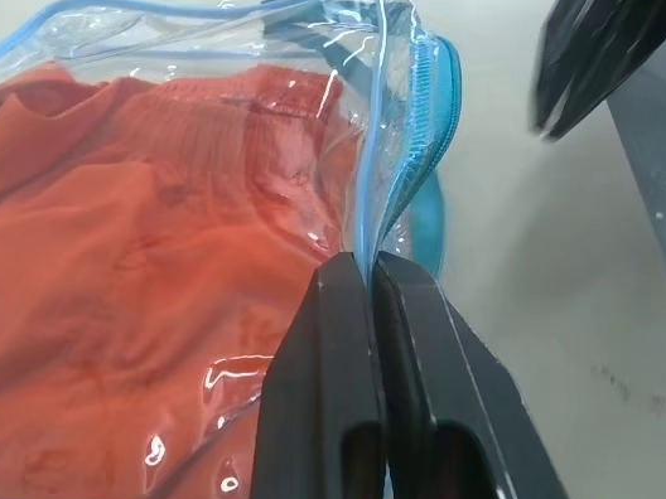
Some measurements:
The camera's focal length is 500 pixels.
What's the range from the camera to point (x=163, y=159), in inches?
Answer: ~7.4 in
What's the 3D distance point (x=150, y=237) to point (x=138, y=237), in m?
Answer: ~0.004 m
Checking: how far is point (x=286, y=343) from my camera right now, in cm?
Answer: ~6.6 cm
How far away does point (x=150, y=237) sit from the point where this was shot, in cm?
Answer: ~17.0 cm
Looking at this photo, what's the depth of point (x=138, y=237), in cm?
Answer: ~16.9 cm
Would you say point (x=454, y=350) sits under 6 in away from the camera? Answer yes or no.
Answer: yes
